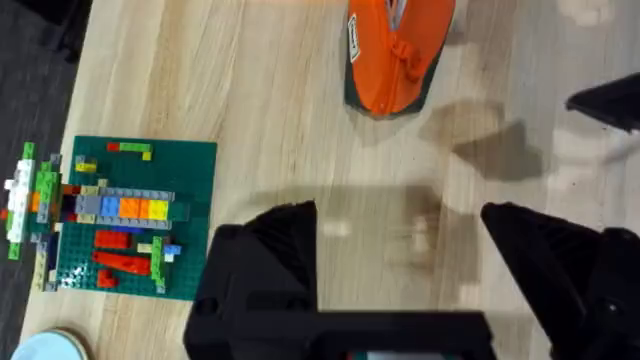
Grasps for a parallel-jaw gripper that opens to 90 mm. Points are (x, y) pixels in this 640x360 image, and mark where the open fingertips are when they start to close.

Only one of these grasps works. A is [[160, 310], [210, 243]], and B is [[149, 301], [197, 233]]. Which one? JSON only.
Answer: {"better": "B", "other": "slips"}

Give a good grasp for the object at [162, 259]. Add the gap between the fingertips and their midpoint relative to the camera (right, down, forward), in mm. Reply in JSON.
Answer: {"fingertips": [[143, 262], [201, 248]], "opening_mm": 62, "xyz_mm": [-144, 71, 363]}

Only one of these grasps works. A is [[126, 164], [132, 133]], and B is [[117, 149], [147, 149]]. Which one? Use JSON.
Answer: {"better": "A", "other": "too_narrow"}

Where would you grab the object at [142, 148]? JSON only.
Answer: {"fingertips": [[129, 164], [137, 134]]}

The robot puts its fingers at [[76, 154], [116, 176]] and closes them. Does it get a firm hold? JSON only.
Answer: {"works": true}

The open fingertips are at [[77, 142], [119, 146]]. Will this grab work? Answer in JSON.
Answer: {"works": false, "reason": "misses"}

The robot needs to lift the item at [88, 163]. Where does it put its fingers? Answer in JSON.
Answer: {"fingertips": [[87, 151], [104, 181]]}

